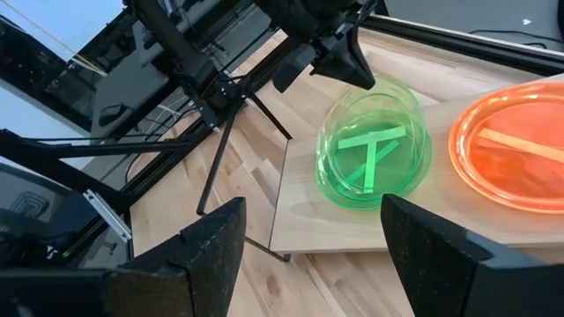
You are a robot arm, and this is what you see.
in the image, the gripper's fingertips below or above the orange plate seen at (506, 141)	Below.
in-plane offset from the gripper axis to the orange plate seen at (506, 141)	Right 23.3 centimetres, down 3.7 centimetres.
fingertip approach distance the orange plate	20.8 centimetres.
